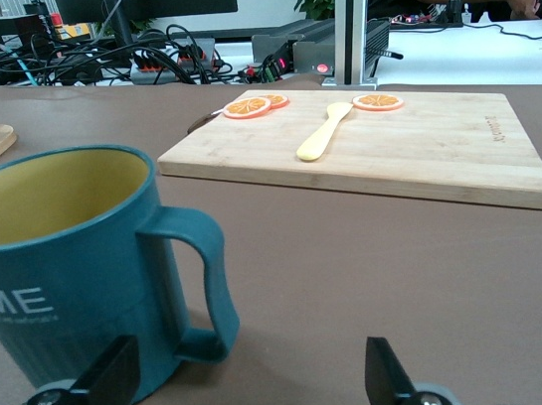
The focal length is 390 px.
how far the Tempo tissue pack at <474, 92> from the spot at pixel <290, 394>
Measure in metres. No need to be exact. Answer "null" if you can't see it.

null

